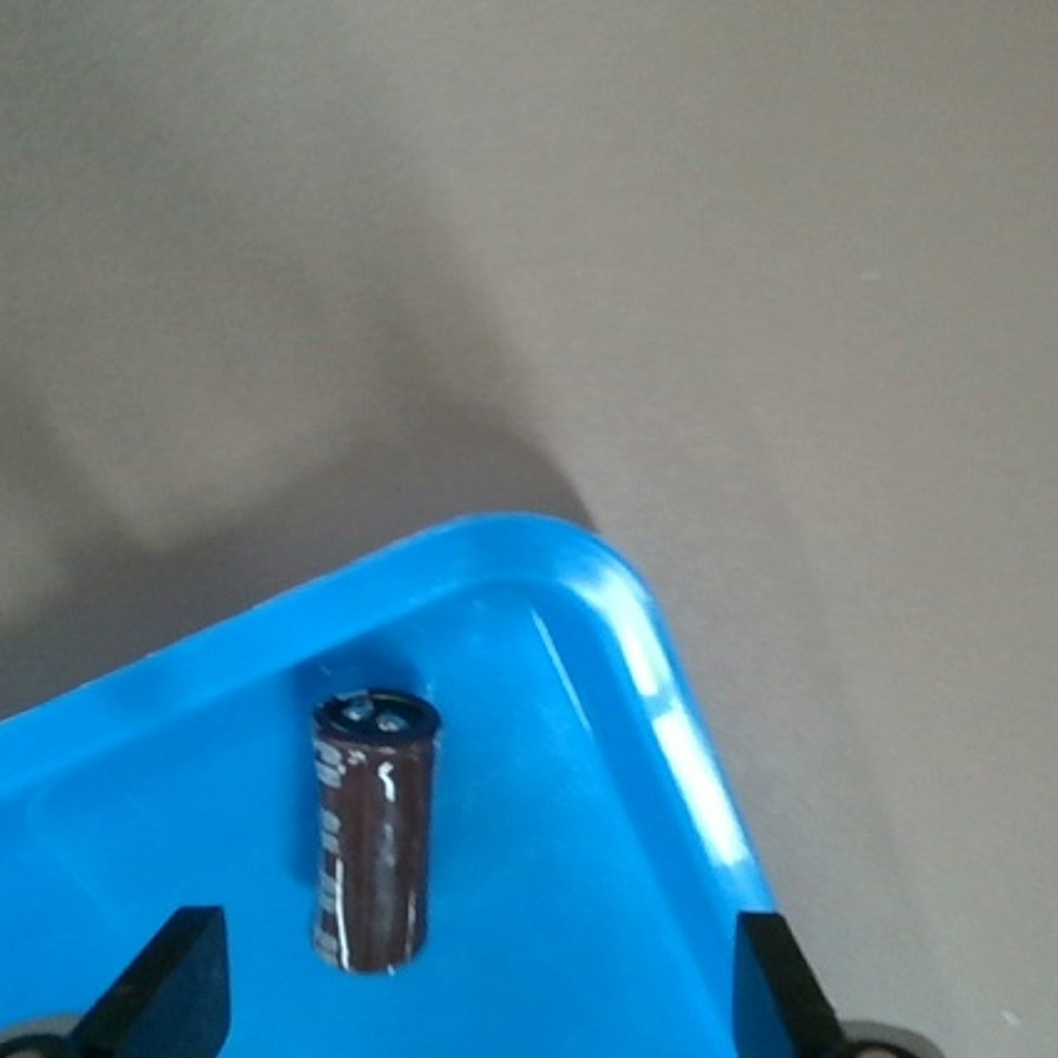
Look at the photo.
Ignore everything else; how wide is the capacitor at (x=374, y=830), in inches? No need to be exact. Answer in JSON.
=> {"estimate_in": 1}
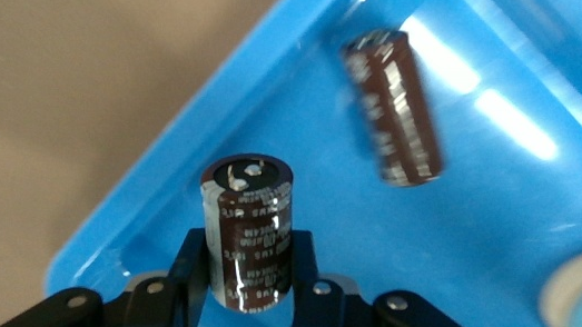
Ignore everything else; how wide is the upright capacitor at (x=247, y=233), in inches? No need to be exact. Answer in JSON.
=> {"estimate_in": 1}
